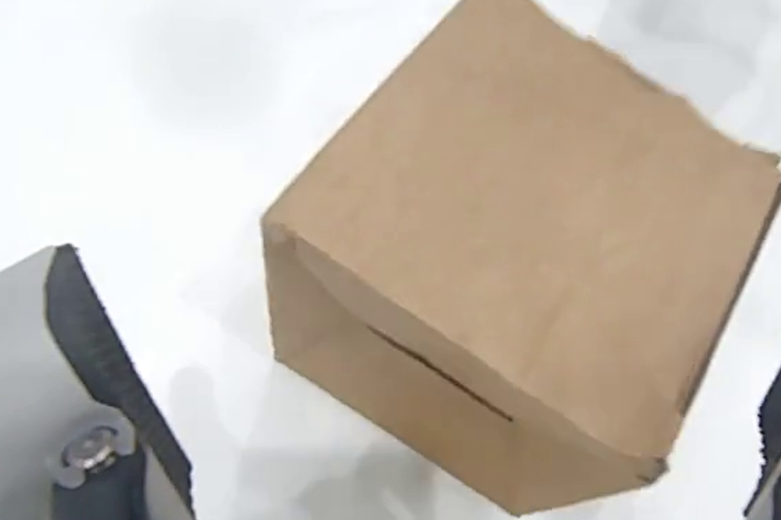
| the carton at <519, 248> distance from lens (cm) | 11.8 |
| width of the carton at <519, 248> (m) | 0.078 |
